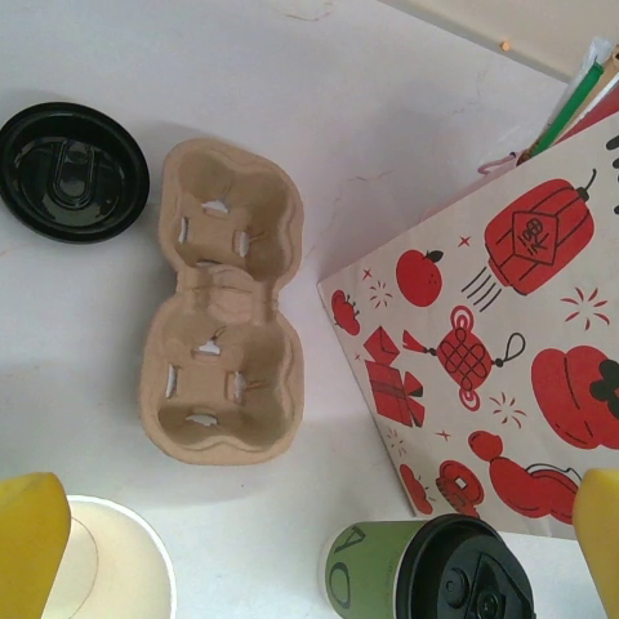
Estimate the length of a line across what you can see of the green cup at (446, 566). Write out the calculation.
Actual size ~ 12.9 cm
Edge pixels: (321, 566), (520, 566)
Size in the image = 520 - 321 = 199 px
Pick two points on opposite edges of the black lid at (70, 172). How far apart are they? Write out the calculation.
Actual size ~ 8.9 cm
Edge pixels: (70, 103), (70, 241)
Size in the image = 241 - 103 = 138 px
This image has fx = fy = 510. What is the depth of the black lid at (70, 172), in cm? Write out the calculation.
Depth = focal length * actual size / size in the image = 510 * 8.9 / 138 = 32.9 cm
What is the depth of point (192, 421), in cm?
33.0
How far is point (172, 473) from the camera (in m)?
0.320
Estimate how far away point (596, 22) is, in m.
0.694
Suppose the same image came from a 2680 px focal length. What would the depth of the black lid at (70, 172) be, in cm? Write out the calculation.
Depth = focal length * actual size / size in the image = 2680 * 8.9 / 138 = 172.8 cm
